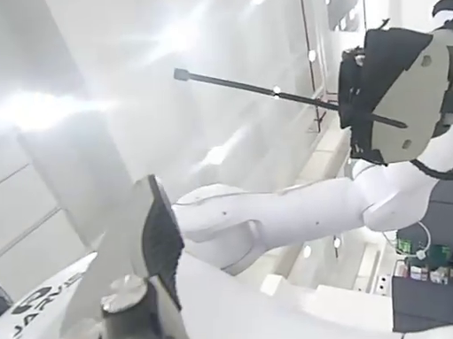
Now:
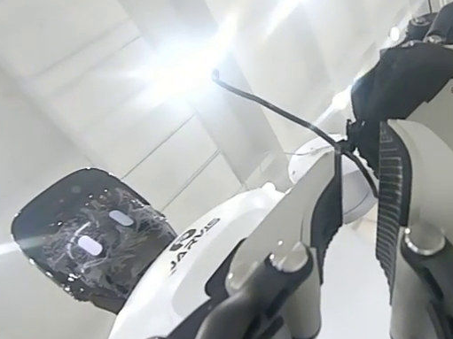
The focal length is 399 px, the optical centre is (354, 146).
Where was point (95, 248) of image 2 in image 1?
out of view
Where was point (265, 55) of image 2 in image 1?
[133, 102]
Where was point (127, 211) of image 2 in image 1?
out of view
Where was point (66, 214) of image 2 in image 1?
out of view
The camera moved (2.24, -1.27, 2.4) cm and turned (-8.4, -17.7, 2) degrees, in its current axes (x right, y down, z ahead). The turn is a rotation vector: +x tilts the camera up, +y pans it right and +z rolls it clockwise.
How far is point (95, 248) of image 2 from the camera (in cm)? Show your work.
Same point in image 1: out of view, so can't triangulate
Estimated depth ≈ 54.6 cm
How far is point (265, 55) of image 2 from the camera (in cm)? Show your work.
Same point in image 1: (133, 102)
Lens distortion: small
Corrected for the turn = (133, 102) rotated by (8.4, 17.7, -2) degrees = (269, 54)
Disparity in x = 269 - 265 = 4 px, too small to triangulate
Estimated depth ≈ 509.7 cm
